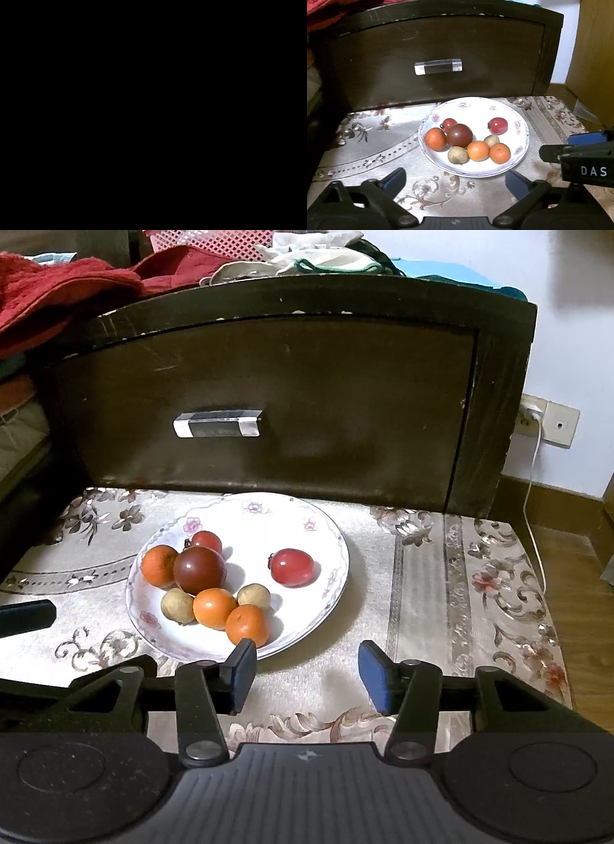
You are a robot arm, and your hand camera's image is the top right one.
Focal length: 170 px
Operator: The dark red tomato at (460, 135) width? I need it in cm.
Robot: 4 centimeters
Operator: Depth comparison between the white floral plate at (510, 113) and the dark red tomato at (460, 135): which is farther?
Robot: the white floral plate
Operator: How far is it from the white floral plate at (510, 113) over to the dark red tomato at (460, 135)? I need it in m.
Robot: 0.11 meters
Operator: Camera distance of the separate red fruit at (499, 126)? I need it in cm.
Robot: 27 centimeters
